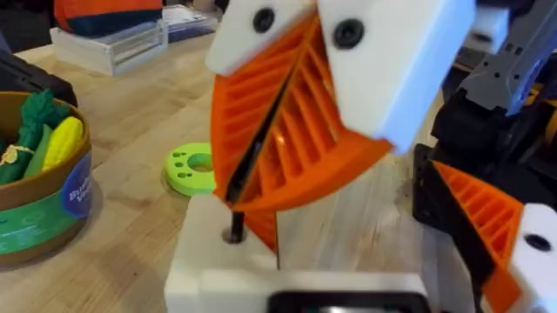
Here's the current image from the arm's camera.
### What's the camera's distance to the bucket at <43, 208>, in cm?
24.2 centimetres

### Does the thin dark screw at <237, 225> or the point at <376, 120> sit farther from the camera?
the thin dark screw at <237, 225>

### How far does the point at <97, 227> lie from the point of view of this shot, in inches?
12.3 inches

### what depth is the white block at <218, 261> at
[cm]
11.2 centimetres

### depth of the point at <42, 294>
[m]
0.255 metres

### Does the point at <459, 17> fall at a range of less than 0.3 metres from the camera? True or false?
true

